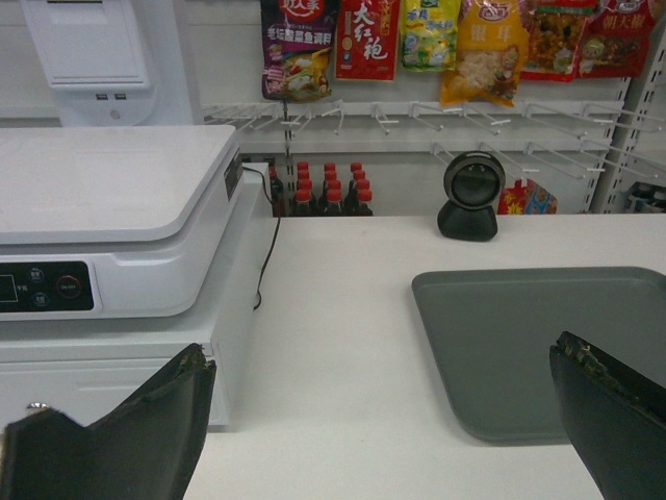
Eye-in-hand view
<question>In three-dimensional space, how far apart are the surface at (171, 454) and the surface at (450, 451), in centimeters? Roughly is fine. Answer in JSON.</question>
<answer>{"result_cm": 31}</answer>
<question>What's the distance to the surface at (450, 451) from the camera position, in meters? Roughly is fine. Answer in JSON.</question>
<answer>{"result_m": 0.34}</answer>
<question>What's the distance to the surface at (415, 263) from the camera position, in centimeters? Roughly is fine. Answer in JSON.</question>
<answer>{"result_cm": 61}</answer>
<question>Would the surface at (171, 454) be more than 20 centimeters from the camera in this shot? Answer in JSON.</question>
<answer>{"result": false}</answer>
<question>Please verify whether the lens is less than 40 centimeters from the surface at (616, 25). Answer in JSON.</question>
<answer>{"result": false}</answer>
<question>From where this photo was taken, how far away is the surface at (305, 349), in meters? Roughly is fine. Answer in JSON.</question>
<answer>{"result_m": 0.45}</answer>
